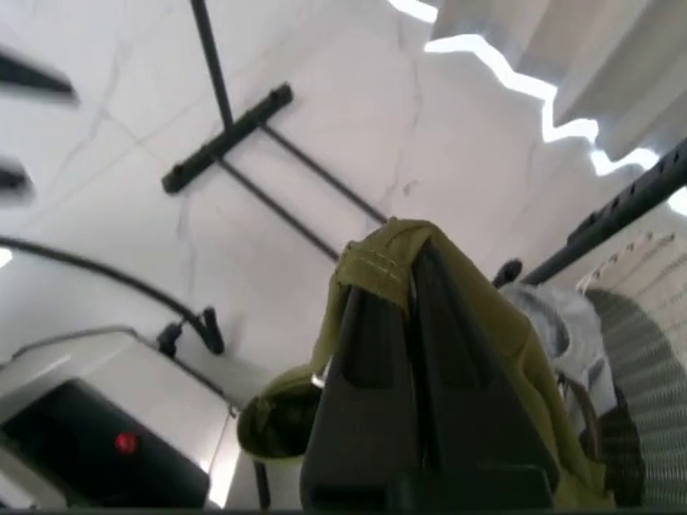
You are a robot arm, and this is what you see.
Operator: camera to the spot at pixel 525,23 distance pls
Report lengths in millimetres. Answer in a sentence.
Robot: The photo places the spot at pixel 525,23 at a depth of 1147 millimeters.
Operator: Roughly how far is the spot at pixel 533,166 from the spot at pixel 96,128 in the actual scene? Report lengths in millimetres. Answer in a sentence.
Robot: The 3D distance between the spot at pixel 533,166 and the spot at pixel 96,128 comes to 1098 millimeters.
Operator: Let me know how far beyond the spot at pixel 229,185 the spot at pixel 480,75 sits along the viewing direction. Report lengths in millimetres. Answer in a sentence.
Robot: The depth of the spot at pixel 480,75 minus the depth of the spot at pixel 229,185 comes out to 182 millimeters.
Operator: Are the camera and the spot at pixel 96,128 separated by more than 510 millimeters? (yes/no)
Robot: yes
